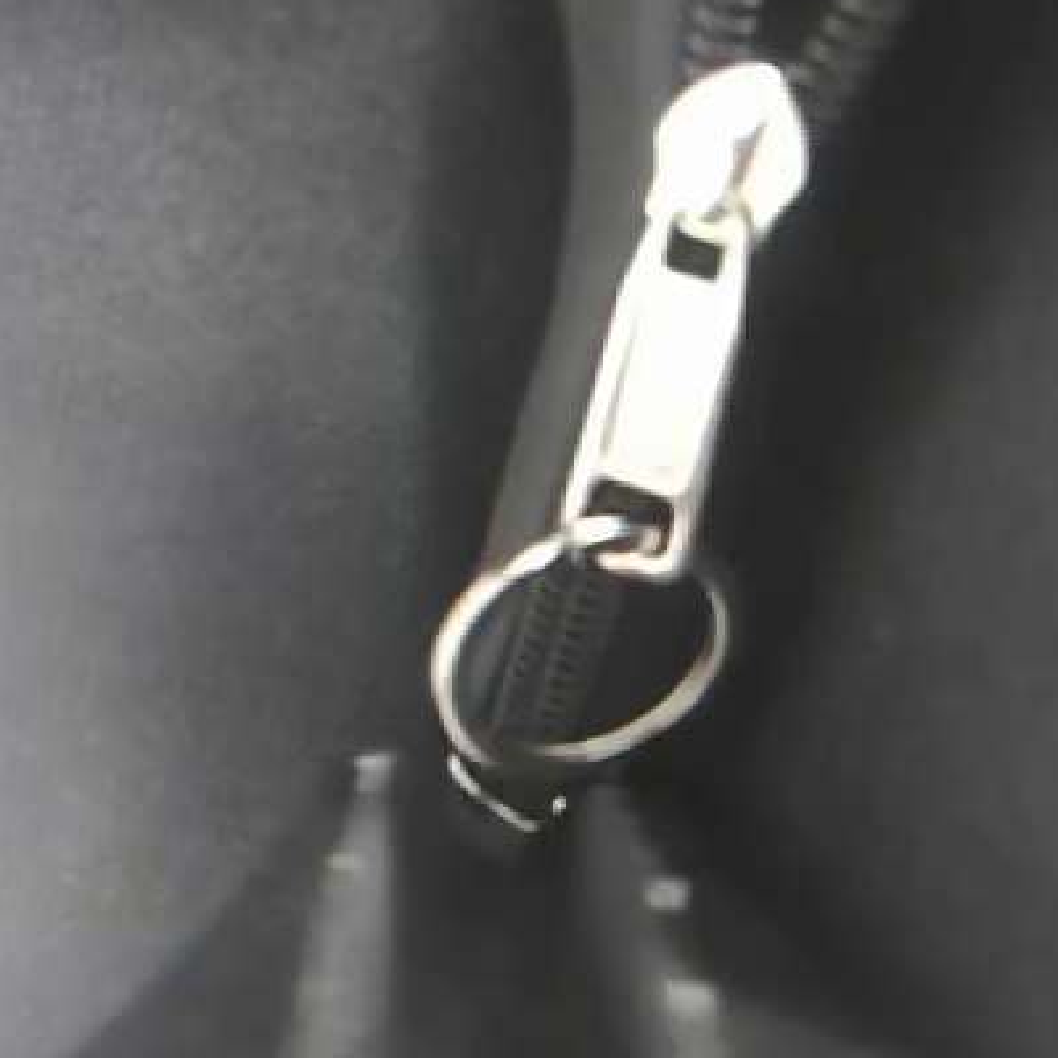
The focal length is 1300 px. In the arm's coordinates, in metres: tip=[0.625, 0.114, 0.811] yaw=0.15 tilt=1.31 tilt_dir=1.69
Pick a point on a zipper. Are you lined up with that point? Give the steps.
Zipper: at (773, 67)
Going straight down, the gripper lands at: (490, 890)
Offset right in the picture ≈ 0.009 m
Offset up in the picture ≈ 0.005 m
Picture right, in the arm's axes = (cos(yaw), sin(yaw)) = (cos(0.15), sin(0.15)) = (0.989, 0.149)
Picture up, in the arm's axes = (-sin(yaw), cos(yaw)) = (-0.149, 0.989)
Move = offset right * picture right + offset up * picture up = 0.009 * (0.989, 0.149) + 0.005 * (-0.149, 0.989) = (0.008, 0.006) m
Goal = tip + move = (0.625, 0.114) + (0.008, 0.006) = (0.633, 0.120) m
Distance to move = sqrt(0.008^2 + 0.006^2) = 0.010 m
Lined up (within 0.02 m)? 0.010 < 0.02, so yes
